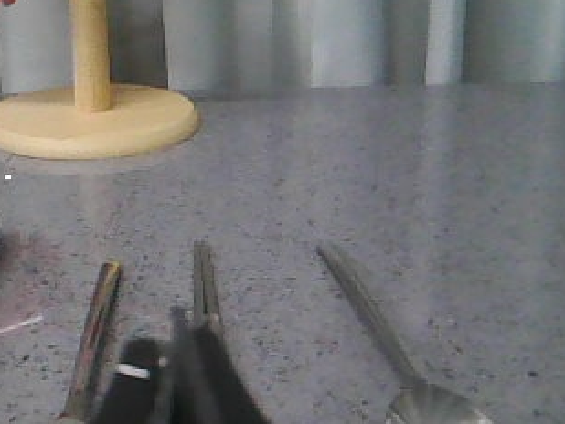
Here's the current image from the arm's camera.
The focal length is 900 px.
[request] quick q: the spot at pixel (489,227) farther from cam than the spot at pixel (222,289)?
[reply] yes
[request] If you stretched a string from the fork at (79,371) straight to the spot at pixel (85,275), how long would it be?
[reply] 87mm
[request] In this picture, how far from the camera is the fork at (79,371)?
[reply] 319mm
